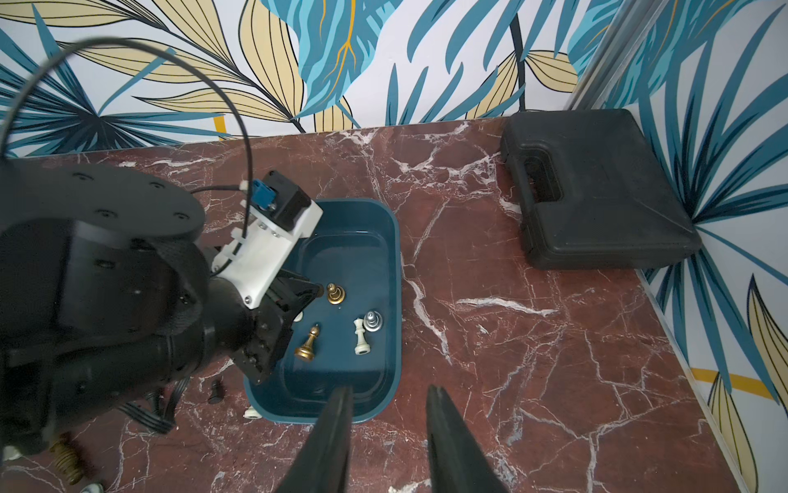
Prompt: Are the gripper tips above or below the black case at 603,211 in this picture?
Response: The gripper tips appear below the black case at 603,211 in the picture.

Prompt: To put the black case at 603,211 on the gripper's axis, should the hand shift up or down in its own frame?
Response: In the gripper's frame, pointing straight at the black case at 603,211 requires the gripper to move down.

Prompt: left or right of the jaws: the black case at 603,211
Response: The black case at 603,211 is positioned to the gripper's right.

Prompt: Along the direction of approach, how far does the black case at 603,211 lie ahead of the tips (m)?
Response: Along where the gripper points, the separation between its tips and the black case at 603,211 is 0.272 meters.

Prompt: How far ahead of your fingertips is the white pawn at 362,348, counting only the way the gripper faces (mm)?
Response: The along-axis distance from the fingertips to the white pawn at 362,348 works out to 188 millimeters.

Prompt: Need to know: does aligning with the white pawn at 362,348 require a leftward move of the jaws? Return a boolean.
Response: True

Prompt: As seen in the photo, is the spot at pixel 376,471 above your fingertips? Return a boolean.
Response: False.

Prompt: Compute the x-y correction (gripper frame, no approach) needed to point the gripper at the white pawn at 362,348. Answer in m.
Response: To line the gripper up with the white pawn at 362,348 in its own frame, it should move 0.032 meters left and 0.172 meters down.

